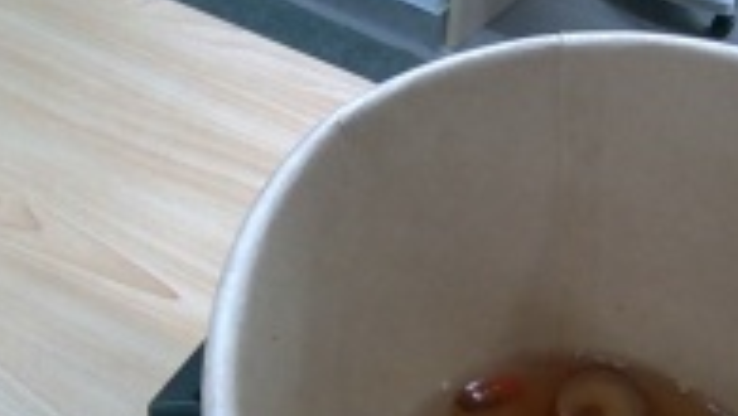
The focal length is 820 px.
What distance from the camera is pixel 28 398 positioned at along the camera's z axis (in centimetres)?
30.9

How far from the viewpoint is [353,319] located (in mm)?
96

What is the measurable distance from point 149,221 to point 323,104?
12.2 cm

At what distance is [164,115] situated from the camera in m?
0.44

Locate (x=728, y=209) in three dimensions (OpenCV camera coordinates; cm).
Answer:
(4.7, 0.0, 10.2)

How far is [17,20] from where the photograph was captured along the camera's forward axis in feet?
1.65

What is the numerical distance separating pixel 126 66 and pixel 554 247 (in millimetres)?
399

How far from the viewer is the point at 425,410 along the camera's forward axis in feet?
0.38

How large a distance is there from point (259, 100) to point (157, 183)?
83 mm

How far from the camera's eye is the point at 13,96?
447 mm

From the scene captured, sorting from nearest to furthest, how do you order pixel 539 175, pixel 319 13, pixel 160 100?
pixel 539 175 < pixel 160 100 < pixel 319 13

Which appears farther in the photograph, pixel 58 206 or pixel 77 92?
pixel 77 92

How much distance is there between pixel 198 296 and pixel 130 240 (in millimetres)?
45

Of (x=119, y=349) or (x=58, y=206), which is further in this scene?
(x=58, y=206)

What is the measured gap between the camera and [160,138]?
1.408 ft

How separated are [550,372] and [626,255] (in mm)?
24

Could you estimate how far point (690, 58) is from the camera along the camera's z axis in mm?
93

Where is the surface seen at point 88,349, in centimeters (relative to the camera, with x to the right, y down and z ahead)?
(-10.2, 5.4, 32.7)

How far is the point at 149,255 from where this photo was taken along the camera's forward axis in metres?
0.37

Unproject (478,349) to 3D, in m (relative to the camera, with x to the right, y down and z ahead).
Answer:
(0.017, 0.021, 0.122)

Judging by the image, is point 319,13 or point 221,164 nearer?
point 221,164

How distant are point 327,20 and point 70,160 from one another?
139.7cm

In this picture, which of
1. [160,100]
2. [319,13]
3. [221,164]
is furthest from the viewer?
[319,13]
